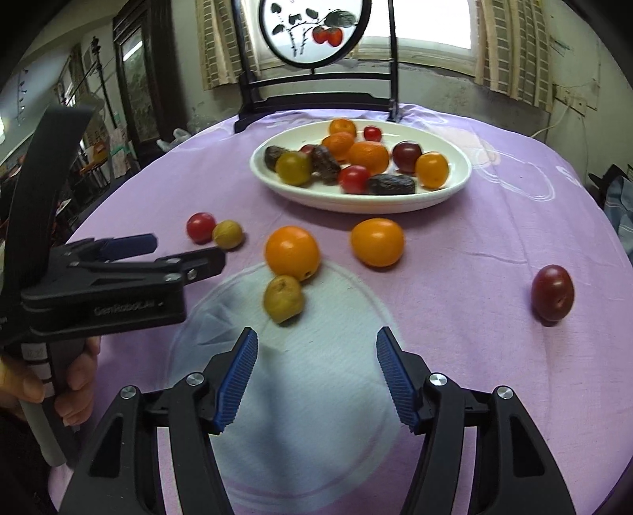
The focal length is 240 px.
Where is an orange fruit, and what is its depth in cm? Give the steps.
Position in the image: (291, 251)
Endpoints: (265, 245), (319, 259)
Apparent size = √((319 − 265)² + (259 − 245)²) = 56 px
True size ≈ 3.8 cm
Distance = focal length × true size ÷ apparent size = 240 × 3.8 ÷ 56 = 16.3 cm
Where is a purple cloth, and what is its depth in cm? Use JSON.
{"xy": [455, 297], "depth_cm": 15.1}
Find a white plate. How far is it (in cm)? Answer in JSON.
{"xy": [319, 195], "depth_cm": 17.9}
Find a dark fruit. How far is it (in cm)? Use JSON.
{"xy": [407, 152], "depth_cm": 23.0}
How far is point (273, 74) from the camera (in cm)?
91.8
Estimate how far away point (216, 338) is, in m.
0.149
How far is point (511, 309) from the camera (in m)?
0.136
